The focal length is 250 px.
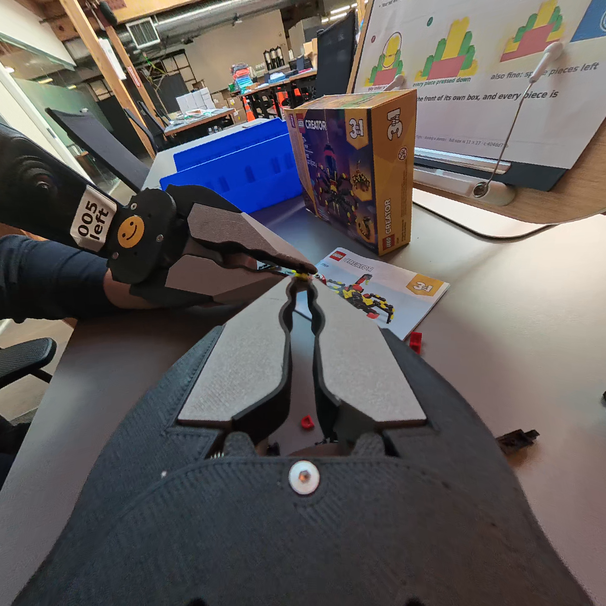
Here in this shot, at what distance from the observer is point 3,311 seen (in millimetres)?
313

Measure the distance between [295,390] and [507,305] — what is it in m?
0.18

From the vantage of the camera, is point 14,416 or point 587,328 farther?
point 14,416

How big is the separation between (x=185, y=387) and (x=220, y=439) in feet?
0.07

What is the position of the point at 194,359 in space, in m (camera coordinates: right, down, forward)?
(-0.035, 0.018, 0.081)

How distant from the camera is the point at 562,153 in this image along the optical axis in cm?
17.2

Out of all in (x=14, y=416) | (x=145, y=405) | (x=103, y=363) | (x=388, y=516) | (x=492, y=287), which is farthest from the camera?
(x=14, y=416)

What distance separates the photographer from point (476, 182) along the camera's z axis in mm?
204

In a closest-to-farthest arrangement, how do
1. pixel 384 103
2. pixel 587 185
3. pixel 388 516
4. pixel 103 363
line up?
pixel 388 516 → pixel 587 185 → pixel 384 103 → pixel 103 363

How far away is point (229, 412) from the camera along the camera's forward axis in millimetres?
66

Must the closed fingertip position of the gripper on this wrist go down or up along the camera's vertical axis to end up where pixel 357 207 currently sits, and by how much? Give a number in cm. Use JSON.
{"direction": "up", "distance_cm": 9.1}

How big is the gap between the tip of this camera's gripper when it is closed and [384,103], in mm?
162

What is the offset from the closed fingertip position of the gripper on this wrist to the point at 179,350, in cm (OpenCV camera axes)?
(-12.6, 6.2, 10.7)

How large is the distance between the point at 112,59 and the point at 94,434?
622.2cm

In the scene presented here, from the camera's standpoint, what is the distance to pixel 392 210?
258 mm

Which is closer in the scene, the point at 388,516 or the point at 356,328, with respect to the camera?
the point at 388,516

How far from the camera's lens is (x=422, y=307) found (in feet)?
0.73

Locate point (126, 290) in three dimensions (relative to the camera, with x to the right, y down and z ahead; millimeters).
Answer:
(-204, -14, 294)

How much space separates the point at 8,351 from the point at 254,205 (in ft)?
1.58

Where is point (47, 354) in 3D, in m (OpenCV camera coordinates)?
(-0.418, 0.084, 0.416)

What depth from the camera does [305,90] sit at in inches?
159.97

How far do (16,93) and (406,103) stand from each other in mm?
5539

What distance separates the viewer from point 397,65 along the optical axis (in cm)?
28.3

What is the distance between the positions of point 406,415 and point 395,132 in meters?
0.23

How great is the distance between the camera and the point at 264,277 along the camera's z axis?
154 millimetres

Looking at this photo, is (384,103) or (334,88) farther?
(334,88)

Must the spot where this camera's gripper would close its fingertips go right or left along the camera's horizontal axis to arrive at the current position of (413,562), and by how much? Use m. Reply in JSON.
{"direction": "right", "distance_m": 0.018}
